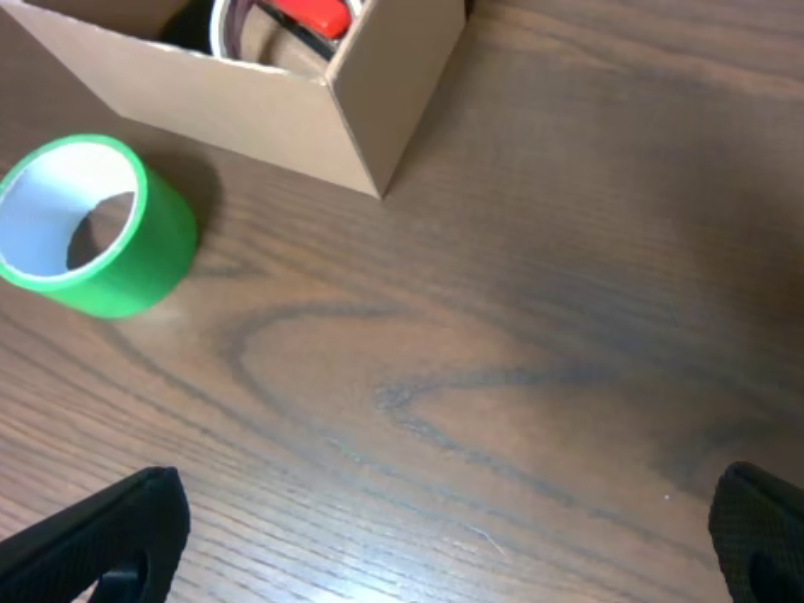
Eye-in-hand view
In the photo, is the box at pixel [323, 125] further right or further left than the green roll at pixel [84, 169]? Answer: right
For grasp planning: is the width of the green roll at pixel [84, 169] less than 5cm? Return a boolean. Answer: false
